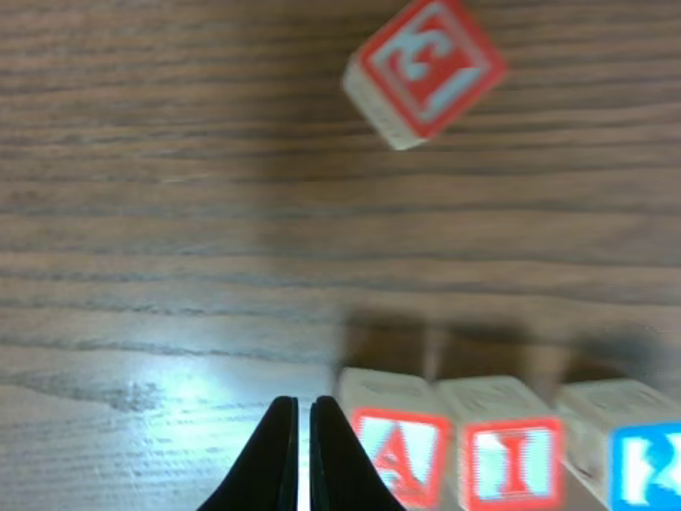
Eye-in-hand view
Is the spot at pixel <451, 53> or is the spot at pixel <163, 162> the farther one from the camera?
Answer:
The spot at pixel <163, 162>
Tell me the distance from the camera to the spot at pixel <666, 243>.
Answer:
~16.9 centimetres
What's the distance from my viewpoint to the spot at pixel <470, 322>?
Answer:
~16.6 centimetres
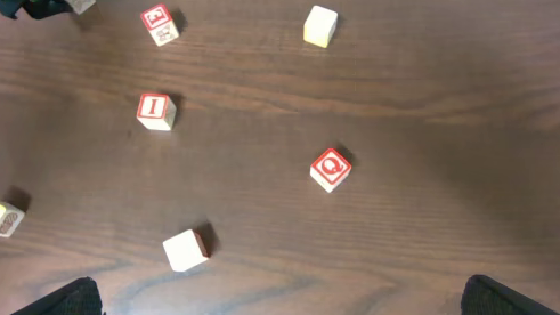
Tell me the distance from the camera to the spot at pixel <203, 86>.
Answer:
~44.4 centimetres
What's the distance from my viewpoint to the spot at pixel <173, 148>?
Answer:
~42.0 centimetres
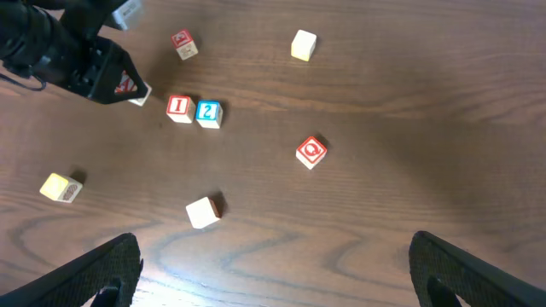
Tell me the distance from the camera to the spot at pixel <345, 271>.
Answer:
~35.5 centimetres
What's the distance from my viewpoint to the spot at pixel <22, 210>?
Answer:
~40.2 centimetres
